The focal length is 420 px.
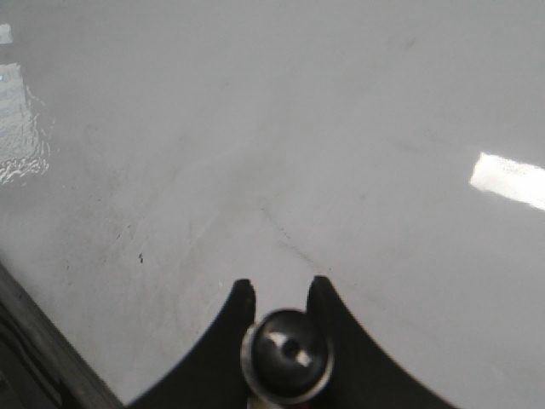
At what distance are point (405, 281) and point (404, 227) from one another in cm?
3.4

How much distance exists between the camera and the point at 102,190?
385 mm

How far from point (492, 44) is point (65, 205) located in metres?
0.38

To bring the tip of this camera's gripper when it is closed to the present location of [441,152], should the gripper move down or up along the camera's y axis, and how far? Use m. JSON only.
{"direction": "up", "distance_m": 0.059}

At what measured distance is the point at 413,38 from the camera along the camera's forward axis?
0.983 ft

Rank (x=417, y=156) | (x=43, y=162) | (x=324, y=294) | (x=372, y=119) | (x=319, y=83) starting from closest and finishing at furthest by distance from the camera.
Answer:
1. (x=324, y=294)
2. (x=417, y=156)
3. (x=372, y=119)
4. (x=319, y=83)
5. (x=43, y=162)

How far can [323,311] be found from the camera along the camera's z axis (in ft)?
0.30

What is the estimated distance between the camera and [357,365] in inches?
2.80

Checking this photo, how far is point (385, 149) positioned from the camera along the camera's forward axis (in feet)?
0.93

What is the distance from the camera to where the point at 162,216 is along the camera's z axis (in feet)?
1.13

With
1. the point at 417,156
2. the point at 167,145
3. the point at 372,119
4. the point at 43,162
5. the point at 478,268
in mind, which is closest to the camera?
the point at 478,268

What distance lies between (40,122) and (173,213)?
0.24m

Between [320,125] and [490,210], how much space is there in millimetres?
128

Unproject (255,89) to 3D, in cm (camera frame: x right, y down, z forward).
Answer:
(-1.7, -8.8, 34.9)

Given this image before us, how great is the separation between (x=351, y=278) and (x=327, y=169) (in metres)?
0.08

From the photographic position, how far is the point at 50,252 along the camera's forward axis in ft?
1.25

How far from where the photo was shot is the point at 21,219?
418 millimetres

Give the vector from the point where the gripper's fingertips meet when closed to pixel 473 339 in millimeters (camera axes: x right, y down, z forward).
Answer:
(106, 46, 110)

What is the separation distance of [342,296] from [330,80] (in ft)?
0.53

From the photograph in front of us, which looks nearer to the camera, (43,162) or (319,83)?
(319,83)

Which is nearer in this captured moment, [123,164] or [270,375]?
[270,375]

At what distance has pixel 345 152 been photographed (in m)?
0.29

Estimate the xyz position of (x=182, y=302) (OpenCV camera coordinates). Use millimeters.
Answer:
(-69, 78, 308)

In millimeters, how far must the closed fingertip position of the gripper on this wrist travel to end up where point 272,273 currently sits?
173

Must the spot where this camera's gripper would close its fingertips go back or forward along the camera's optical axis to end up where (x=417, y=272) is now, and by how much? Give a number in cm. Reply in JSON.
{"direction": "forward", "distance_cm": 13.3}

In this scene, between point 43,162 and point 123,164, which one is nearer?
point 123,164

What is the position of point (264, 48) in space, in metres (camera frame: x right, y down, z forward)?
(-0.010, -0.127, 0.360)
